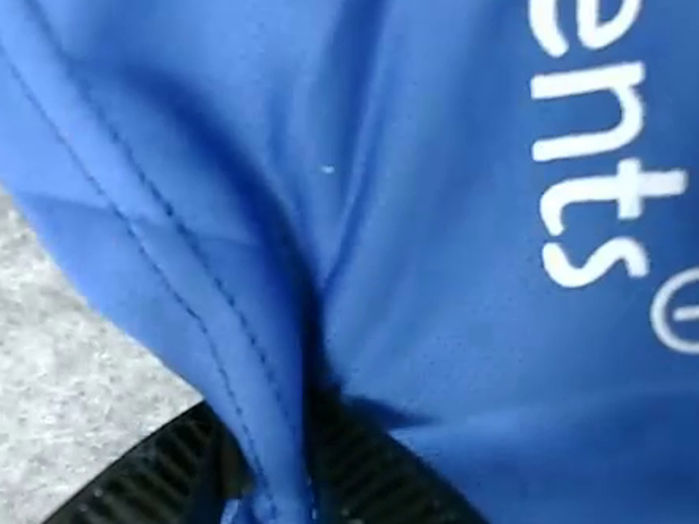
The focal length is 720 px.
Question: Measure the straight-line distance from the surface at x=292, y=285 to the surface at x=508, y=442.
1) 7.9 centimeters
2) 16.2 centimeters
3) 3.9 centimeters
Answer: 3)

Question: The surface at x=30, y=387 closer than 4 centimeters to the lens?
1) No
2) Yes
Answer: 1)

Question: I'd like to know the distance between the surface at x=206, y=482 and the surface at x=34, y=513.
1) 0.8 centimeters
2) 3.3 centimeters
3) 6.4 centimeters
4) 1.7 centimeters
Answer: 2)

